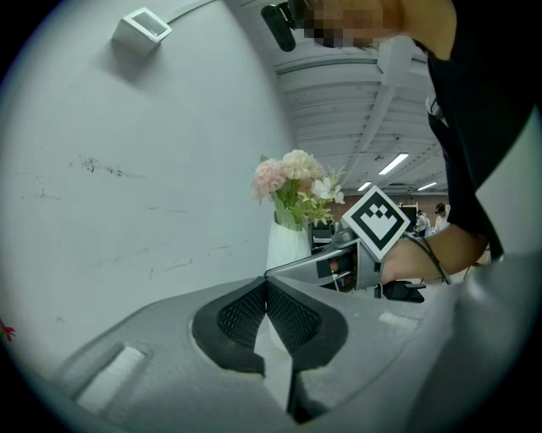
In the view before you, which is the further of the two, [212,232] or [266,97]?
[266,97]

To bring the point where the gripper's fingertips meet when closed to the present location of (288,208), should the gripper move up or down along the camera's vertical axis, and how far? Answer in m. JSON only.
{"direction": "up", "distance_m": 0.064}

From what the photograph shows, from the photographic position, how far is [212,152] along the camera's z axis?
11.19 inches

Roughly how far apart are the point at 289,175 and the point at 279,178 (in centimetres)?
1.4

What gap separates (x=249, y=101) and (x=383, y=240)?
2.223 ft

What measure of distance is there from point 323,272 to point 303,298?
0.264 feet

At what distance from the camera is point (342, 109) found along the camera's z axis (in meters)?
1.343

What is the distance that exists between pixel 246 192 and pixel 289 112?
5.223 feet

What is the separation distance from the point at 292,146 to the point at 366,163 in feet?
9.097

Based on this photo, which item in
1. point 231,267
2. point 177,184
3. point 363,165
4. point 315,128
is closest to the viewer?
point 177,184

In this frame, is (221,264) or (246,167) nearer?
(221,264)

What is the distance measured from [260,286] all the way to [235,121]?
0.480 meters

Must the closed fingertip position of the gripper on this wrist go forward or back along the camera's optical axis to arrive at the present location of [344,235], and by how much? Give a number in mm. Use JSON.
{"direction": "forward", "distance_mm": 33}

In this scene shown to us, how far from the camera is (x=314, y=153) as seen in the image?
2.565 m

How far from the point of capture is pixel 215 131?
11.37 inches

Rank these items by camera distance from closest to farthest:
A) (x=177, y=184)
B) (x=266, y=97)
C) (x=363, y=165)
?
(x=177, y=184) → (x=266, y=97) → (x=363, y=165)

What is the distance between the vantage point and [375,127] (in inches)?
52.36

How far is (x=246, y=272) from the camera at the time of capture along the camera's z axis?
0.407 meters

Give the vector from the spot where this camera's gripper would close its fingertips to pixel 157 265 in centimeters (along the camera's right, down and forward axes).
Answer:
(-18.9, 2.8, 4.9)

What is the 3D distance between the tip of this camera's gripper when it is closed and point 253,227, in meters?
0.373

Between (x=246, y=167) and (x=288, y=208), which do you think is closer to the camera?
(x=288, y=208)

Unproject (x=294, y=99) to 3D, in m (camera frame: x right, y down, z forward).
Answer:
(0.310, -1.494, 1.276)

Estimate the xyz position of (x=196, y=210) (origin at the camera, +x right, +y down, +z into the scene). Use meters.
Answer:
(-0.153, -0.012, 0.245)

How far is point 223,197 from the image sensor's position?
32.7 centimetres

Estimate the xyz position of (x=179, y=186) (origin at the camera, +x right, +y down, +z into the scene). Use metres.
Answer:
(-0.170, -0.055, 0.208)

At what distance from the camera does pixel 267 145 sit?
642 mm

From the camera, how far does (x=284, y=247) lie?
0.177 m
